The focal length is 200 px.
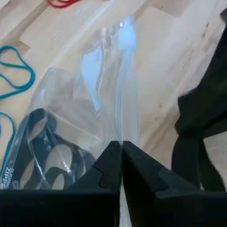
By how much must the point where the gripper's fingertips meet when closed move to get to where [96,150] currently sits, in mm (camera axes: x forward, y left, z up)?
(89, 18, -16)

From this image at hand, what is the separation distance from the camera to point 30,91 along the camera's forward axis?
226 mm

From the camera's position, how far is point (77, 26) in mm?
262

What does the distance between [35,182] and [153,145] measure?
0.120 meters

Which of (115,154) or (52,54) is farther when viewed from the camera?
(52,54)

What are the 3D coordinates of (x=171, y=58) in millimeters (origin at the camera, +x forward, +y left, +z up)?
(240, -65, 63)

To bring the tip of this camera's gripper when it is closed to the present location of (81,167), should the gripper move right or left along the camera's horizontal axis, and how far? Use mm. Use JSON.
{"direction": "left", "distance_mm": 31}

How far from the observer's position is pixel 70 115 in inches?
8.31

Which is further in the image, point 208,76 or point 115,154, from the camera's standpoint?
point 208,76

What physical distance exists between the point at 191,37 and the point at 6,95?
0.747ft

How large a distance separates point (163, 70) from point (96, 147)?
0.114 meters

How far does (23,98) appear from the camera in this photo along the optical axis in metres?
0.222

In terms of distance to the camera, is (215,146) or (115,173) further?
(215,146)

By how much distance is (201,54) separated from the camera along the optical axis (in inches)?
9.53

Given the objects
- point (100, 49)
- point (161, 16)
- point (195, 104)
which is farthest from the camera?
point (161, 16)

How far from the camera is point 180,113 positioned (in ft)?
0.490

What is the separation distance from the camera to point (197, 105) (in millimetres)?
135

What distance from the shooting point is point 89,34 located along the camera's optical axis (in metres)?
0.256

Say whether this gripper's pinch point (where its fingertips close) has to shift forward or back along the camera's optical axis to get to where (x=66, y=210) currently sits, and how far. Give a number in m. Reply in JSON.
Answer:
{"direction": "back", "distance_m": 0.076}

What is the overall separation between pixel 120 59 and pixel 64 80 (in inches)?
2.72

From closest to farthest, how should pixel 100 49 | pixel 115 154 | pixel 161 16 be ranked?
pixel 115 154, pixel 100 49, pixel 161 16

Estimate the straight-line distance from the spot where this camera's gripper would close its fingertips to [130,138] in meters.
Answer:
0.094

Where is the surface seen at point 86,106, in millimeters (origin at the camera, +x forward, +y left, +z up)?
(214, 29, 7)

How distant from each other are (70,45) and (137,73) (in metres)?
0.091

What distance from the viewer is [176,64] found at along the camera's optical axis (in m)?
0.238

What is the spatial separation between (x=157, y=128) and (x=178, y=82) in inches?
2.30

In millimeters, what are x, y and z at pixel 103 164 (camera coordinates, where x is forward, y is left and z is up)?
(75, 4, -19)
